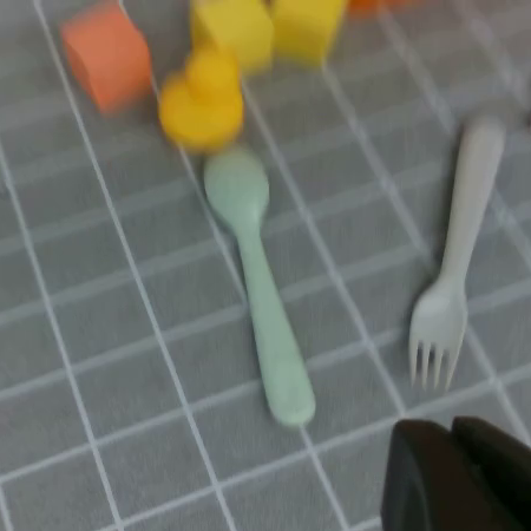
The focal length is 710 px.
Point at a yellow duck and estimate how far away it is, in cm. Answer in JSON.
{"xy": [201, 102], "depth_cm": 40.4}
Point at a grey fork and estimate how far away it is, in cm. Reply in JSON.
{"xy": [452, 267], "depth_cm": 38.4}
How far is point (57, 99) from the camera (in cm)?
43.9
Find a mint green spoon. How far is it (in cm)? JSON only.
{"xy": [259, 289], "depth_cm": 38.4}
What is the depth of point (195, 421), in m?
0.364
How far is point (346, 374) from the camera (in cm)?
36.9
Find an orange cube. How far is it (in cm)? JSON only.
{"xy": [105, 53], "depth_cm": 40.5}
